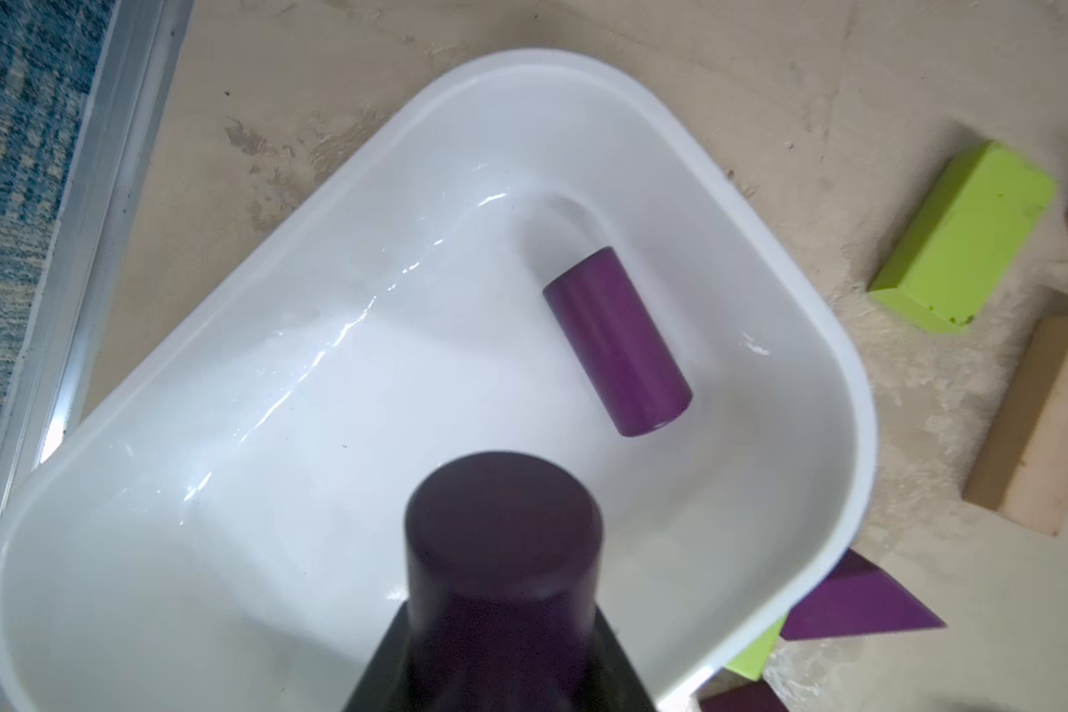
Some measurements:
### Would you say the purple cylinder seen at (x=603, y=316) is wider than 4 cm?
No

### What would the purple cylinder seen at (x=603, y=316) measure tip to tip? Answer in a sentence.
The span of the purple cylinder seen at (x=603, y=316) along its longest direction is 6.0 cm.

